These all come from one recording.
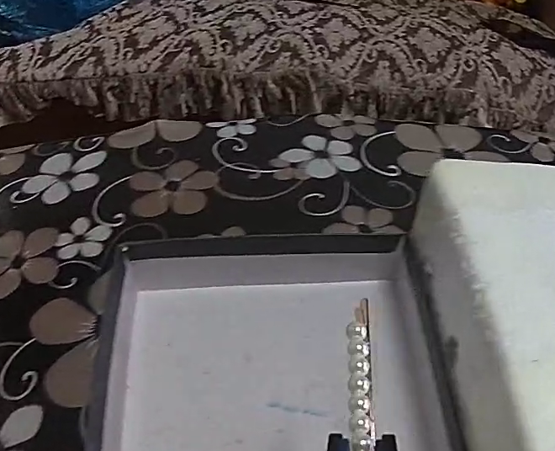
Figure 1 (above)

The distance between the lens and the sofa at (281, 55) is 77.7 cm.
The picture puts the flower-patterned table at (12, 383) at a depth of 27.4 cm.
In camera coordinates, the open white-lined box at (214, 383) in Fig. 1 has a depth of 27.0 cm.
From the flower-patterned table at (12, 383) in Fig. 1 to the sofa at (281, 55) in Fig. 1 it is 63.5 cm.
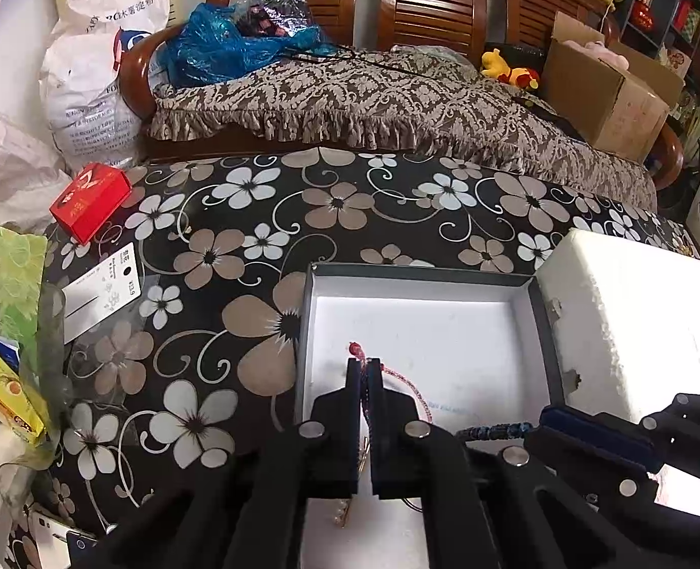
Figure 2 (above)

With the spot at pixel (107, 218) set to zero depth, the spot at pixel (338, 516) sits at -12.4 cm.
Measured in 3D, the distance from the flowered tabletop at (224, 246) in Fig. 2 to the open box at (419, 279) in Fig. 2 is 17.0 cm.
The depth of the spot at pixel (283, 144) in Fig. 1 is 43.2 cm.
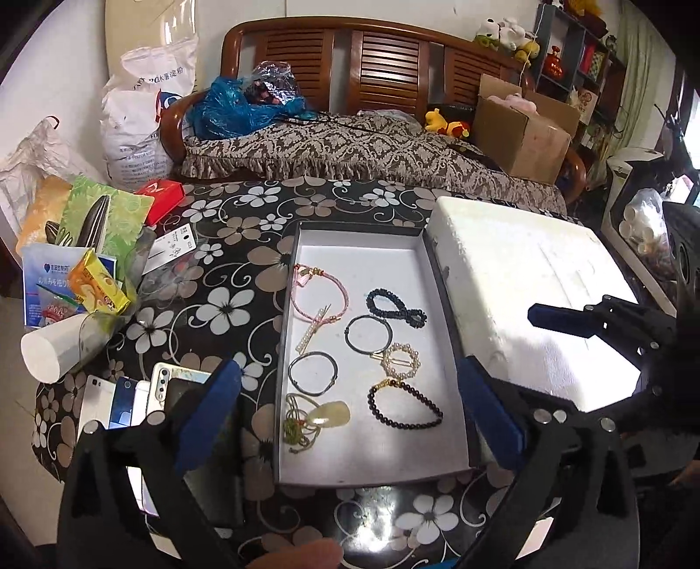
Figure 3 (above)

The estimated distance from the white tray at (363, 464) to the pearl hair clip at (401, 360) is 11.4 cm.
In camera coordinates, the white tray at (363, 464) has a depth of 20.5 cm.
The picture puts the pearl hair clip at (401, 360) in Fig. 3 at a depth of 27.0 cm.
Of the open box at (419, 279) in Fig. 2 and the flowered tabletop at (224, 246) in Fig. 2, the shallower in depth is the open box.
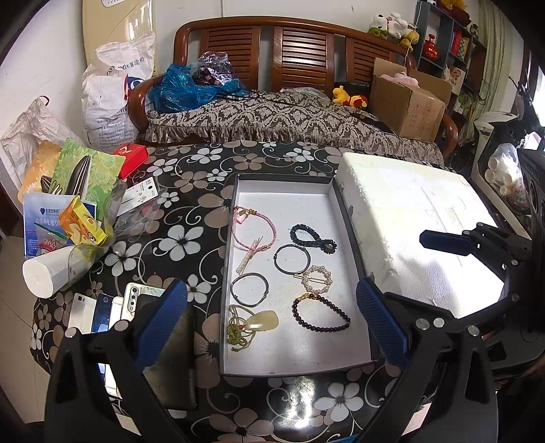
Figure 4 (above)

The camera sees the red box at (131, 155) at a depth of 39.1 cm.
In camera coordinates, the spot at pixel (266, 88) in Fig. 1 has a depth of 76.6 cm.
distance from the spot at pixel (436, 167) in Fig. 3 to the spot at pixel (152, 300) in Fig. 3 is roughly 84.5 cm
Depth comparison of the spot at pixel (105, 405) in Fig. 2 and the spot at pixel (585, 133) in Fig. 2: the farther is the spot at pixel (585, 133) in Fig. 2.
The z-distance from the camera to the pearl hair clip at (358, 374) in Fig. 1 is 13.6 cm.
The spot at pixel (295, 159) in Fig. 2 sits 32.7 cm from the camera.
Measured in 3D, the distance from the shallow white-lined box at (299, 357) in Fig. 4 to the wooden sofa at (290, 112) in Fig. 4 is 94.9 cm.
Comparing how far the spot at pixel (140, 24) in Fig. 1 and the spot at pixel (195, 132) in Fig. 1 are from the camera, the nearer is the spot at pixel (195, 132) in Fig. 1.
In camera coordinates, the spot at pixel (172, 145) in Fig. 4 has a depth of 83.2 cm.
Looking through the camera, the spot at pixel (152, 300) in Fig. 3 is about 29.0 cm away.
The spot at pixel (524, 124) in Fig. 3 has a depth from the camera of 67.4 cm.
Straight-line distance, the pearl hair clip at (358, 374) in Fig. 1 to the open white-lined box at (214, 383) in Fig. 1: 15.2 cm.
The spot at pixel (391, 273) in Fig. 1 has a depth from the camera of 31.4 cm.
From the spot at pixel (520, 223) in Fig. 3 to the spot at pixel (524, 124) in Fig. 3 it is 75.2 cm.
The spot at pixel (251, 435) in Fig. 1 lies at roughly 24.8 cm from the camera.
